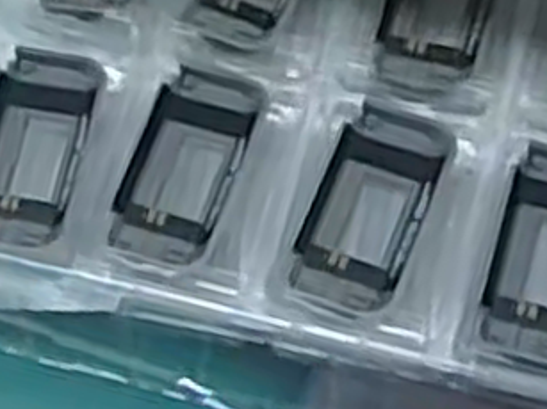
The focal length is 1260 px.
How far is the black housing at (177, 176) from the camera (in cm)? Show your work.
Opposite edges: (211, 78), (141, 249)
Physical size: about 5.9 cm
Apparent size = sqrt((211 - 141)^2 + (249 - 78)^2) = 185 px
Distance = focal length * physical size / apparent size = 1260 * 5.9 / 185 = 40.2 cm
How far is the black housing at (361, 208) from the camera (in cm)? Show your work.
Opposite edges: (421, 126), (350, 295)
Physical size: about 5.8 cm
Apparent size = sqrt((421 - 350)^2 + (295 - 126)^2) = 183 px
Distance = focal length * physical size / apparent size = 1260 * 5.8 / 183 = 39.9 cm
